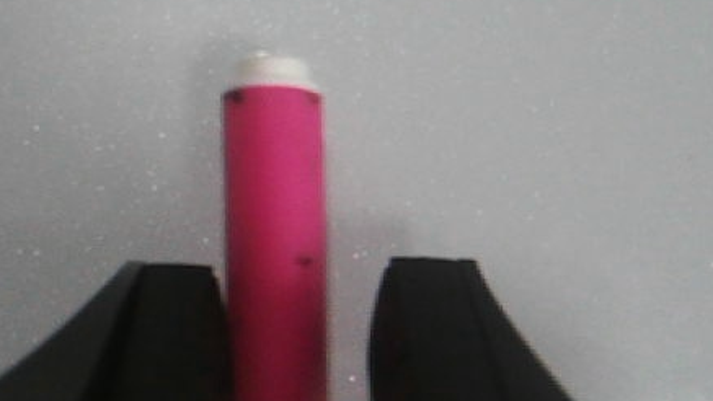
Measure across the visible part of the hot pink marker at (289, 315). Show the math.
True size ≈ 1.3 cm
Edge pixels: (228, 315), (326, 315)
Size in pixels = 326 − 228 = 98 px
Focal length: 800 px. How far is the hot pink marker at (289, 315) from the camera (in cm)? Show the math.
Distance from the camera = focal length × true size / size in pixels = 800 × 1.3 / 98 = 10.6 cm
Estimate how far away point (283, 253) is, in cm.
10.7
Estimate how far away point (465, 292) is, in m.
0.104
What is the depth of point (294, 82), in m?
0.110
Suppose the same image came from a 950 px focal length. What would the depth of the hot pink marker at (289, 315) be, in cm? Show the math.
Distance from the camera = focal length × true size / size in pixels = 950 × 1.3 / 98 = 12.6 cm
